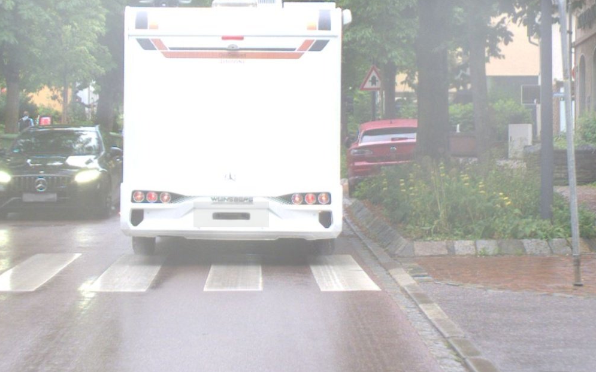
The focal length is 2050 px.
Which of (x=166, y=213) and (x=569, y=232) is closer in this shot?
(x=166, y=213)

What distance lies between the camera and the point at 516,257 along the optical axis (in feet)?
71.5

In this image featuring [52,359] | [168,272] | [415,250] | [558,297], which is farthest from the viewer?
[415,250]

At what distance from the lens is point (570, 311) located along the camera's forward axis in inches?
618

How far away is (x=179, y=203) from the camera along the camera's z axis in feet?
66.4

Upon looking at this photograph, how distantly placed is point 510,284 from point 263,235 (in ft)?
9.77

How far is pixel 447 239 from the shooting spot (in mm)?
22479

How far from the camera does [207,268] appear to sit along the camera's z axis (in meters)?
20.3

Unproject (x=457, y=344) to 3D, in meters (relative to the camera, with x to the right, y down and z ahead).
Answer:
(1.06, 1.05, 13.74)

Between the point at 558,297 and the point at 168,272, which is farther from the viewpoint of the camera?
the point at 168,272

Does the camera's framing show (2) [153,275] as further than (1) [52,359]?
Yes

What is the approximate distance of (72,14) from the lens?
53.2 metres

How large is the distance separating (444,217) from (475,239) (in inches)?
47.7

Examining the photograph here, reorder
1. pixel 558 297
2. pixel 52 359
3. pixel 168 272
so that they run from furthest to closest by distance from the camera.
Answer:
pixel 168 272, pixel 558 297, pixel 52 359

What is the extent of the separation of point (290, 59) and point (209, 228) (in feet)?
6.06

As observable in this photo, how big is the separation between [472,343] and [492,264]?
7.48 metres

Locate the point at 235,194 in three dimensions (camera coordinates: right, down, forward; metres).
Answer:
(-0.61, 0.08, 20.25)

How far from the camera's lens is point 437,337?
551 inches

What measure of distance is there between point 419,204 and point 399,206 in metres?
5.74

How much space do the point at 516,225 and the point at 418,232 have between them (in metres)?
1.46

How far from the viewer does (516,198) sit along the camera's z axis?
22.9 metres

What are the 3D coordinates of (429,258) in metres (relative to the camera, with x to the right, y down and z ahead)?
(1.41, 0.76, 22.02)

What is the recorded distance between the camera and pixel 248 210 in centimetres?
2025
